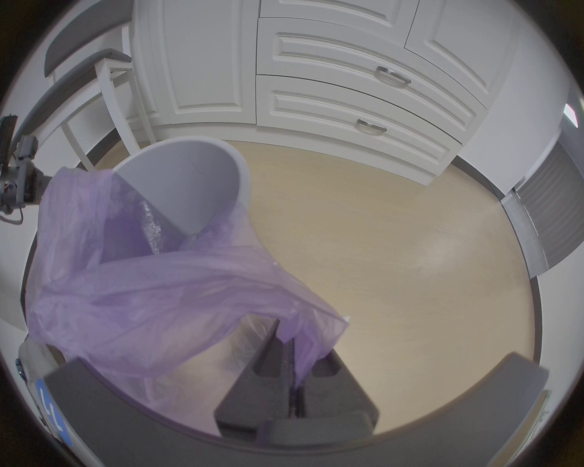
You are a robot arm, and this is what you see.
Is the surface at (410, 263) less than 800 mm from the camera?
yes

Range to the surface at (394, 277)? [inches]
14.1 in

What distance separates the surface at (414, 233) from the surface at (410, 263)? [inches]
4.7 in

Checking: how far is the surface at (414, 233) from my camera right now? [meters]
0.441 m

